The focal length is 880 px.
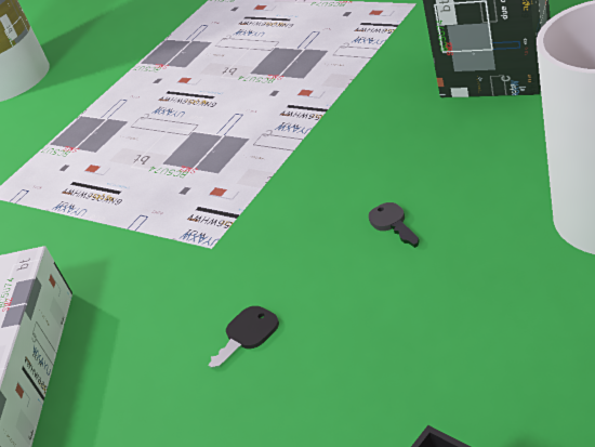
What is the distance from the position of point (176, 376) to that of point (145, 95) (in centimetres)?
30.9

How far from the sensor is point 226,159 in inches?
23.91

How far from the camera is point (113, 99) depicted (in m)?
0.72

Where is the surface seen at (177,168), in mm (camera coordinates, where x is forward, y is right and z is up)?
(615, -83, 38)

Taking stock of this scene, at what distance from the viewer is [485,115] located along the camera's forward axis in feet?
1.87

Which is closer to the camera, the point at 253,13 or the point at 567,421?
the point at 567,421

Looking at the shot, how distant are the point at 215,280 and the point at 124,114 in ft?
0.76

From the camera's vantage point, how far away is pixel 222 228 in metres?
0.55

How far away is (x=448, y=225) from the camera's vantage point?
0.50 m

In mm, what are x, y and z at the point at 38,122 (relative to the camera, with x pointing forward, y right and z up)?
(718, -210, 82)

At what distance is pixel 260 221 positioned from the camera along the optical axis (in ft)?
1.79

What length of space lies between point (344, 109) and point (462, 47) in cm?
9.6

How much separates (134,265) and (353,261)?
14.0cm

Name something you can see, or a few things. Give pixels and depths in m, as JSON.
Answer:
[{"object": "key", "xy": [392, 221], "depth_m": 0.509}]

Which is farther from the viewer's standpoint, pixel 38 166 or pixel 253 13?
pixel 253 13

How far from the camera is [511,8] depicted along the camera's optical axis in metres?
0.54

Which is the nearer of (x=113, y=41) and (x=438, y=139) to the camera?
(x=438, y=139)

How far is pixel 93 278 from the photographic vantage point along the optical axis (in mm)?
545
